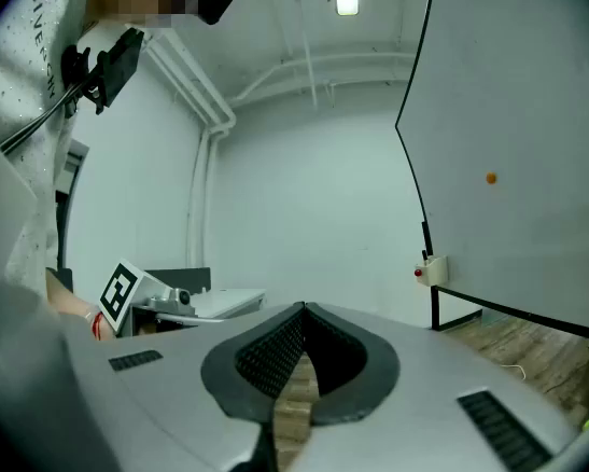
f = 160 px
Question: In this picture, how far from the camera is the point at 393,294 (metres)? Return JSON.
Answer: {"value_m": 1.712}

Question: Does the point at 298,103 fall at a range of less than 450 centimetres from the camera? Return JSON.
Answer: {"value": true}

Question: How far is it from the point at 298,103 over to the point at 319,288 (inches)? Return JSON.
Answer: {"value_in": 110.7}

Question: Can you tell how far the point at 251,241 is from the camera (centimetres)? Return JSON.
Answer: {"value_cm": 210.5}

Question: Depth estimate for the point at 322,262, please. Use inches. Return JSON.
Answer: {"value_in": 74.8}

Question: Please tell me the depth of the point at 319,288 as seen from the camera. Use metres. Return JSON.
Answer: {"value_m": 1.891}

